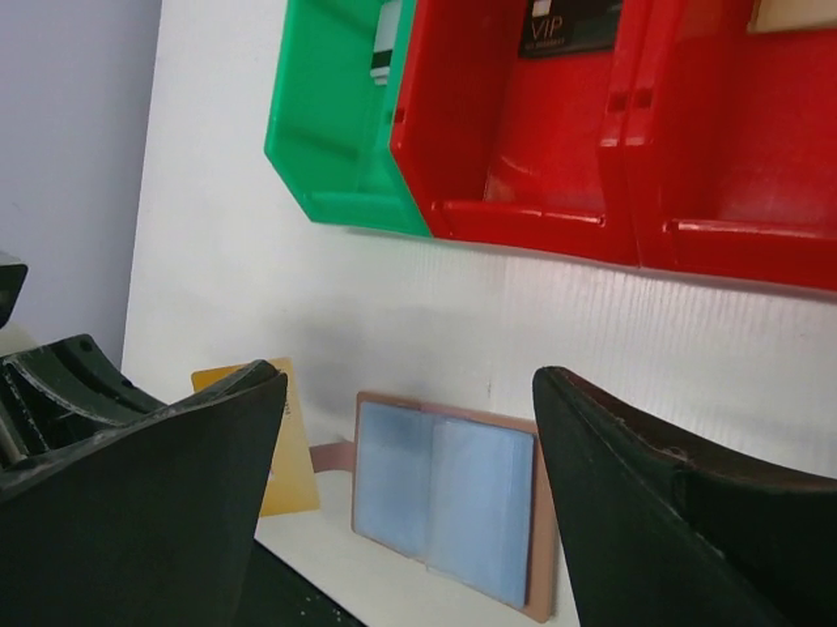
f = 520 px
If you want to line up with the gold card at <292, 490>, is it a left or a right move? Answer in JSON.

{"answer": "left"}

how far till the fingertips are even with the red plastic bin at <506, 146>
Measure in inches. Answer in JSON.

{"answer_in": 7.5}

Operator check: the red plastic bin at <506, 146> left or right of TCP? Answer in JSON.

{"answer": "right"}

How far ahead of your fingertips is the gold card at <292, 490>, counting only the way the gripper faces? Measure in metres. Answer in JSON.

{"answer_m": 0.020}

